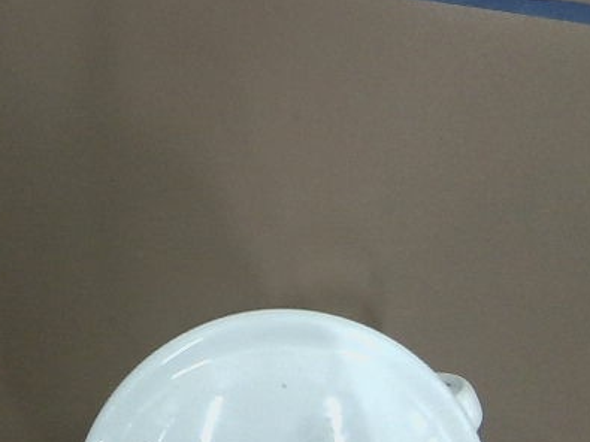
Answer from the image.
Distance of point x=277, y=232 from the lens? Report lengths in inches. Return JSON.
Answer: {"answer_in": 12.2}
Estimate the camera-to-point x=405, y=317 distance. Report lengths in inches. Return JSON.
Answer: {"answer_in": 12.4}
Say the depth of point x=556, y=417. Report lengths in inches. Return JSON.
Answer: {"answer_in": 12.7}
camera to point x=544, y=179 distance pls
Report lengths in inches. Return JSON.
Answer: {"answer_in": 12.8}
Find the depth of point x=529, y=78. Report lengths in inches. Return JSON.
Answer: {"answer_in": 12.8}
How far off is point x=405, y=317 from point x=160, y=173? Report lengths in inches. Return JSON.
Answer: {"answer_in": 5.0}
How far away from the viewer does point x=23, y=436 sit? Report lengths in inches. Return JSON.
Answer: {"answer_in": 11.6}
